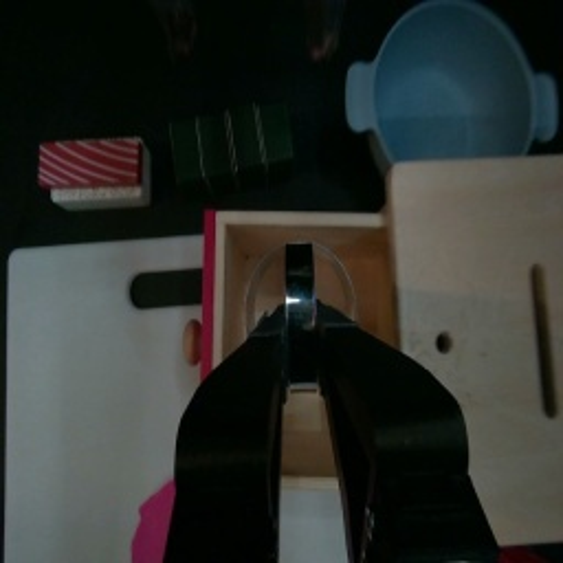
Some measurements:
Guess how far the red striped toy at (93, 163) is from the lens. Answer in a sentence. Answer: The camera is 26.3 cm from the red striped toy at (93, 163).
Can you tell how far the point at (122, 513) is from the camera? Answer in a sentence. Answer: I'd estimate 26.2 cm.
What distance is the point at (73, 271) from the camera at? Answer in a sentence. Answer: The depth is 28.4 cm.
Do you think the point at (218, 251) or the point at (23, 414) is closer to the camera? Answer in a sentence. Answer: The point at (218, 251) is closer.
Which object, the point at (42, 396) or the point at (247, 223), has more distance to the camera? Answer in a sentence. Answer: The point at (42, 396) is more distant.
